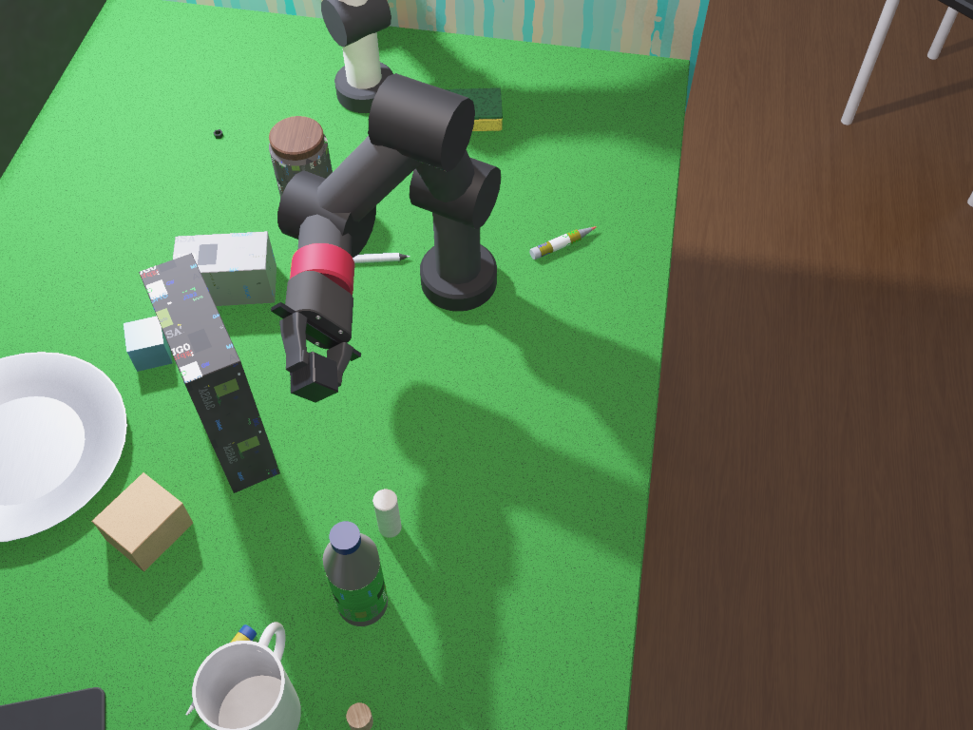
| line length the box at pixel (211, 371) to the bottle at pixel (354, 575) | 25.0 centimeters |
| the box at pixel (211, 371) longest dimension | 28.5 centimeters |
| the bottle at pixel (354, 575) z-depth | 103.0 centimeters |
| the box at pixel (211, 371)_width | 5.8 centimeters |
